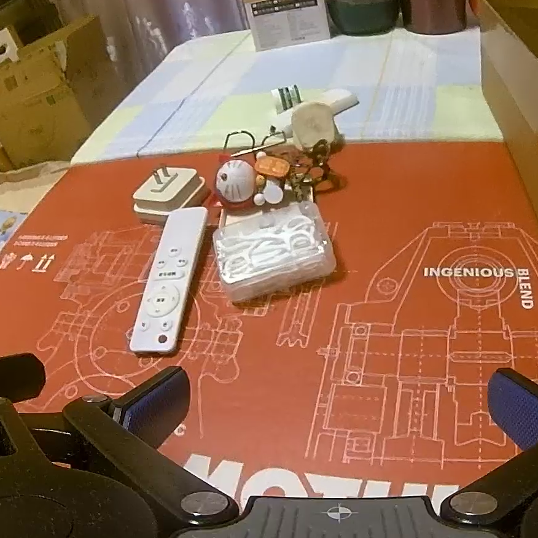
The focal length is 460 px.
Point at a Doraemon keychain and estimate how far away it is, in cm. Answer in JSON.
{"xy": [237, 185], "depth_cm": 40.1}
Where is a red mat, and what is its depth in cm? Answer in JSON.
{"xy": [463, 328], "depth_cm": 30.2}
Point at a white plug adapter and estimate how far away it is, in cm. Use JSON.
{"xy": [168, 199], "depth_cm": 41.6}
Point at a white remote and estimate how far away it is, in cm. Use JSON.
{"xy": [168, 280], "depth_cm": 35.7}
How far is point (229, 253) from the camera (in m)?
0.359
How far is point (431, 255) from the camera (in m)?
0.353
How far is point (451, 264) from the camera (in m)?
0.344
